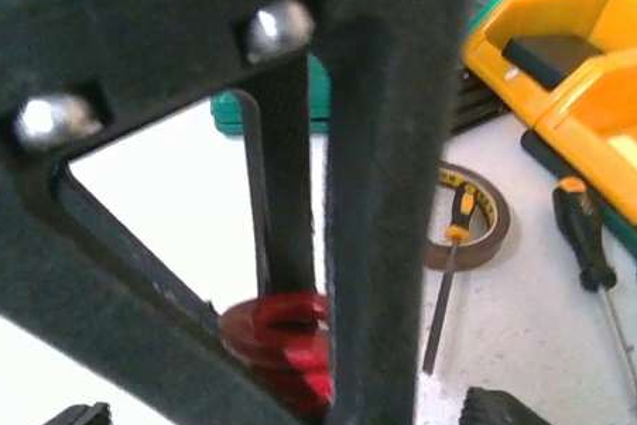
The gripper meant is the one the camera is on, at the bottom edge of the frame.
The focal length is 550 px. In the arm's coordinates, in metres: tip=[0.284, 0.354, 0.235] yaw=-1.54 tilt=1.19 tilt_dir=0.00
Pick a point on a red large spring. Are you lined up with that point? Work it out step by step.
Red large spring: pixel (281, 353)
Spot straight below the gripper: (278, 424)
Offset right in the image ≈ 0.000 m
Offset up in the image ≈ 0.008 m
Image right, in the arm's axes = (cos(yaw), sin(yaw)) = (cos(-1.54), sin(-1.54)) = (0.031, -1.000)
Image up, in the arm's axes = (-sin(yaw), cos(yaw)) = (1.000, 0.031)
Move = offset right · image right + offset up · image up = 0.000 · (0.031, -1.000) + 0.008 · (1.000, 0.031) = (0.008, 0.000) m
Goal = tip + move = (0.284, 0.354) + (0.008, 0.000) = (0.292, 0.354) m
Length of the move = √(0.008² + 0.000²) = 0.008 m
Lined up (within 0.02 m)? 0.008 < 0.02, so yes
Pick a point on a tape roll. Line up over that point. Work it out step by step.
Tape roll: pixel (476, 252)
Spot straight below the gripper: (278, 424)
Offset right in the image ≈ 0.155 m
Offset up in the image ≈ 0.211 m
Image right, in the arm's axes = (cos(yaw), sin(yaw)) = (cos(-1.54), sin(-1.54)) = (0.031, -1.000)
Image up, in the arm's axes = (-sin(yaw), cos(yaw)) = (1.000, 0.031)
Move = offset right · image right + offset up · image up = 0.155 · (0.031, -1.000) + 0.211 · (1.000, 0.031) = (0.216, -0.148) m
Goal = tip + move = (0.284, 0.354) + (0.216, -0.148) = (0.500, 0.206) m
Length of the move = √(0.216² + (-0.148)²) = 0.262 m
Lined up to begin with (within 0.02 m)? 0.262 ≥ 0.02, so no
